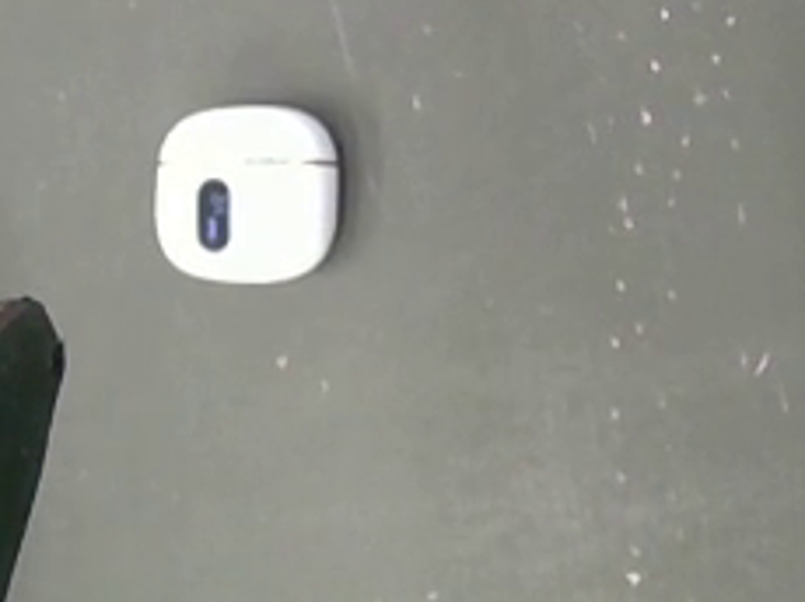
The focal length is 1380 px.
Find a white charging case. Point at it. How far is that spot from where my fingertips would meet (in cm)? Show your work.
Where the fingertips would meet: at (462, 331), depth ≈ 14.9 cm
White charging case: at (253, 169), depth ≈ 34.2 cm
Forward = object depth - fingertip depth = 34.2 - 14.9 = 19.3 cm
Right of the fingertips ≈ -5.7 cm
Down from the fingertips ≈ -1.4 cm
Straight-line distance = √(forward² + right² + down²) = √(19.3² + (-5.7)² + (-1.4)²) = 20.2 cm
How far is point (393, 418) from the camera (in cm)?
34.2
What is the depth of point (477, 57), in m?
0.337
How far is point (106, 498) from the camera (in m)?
0.392
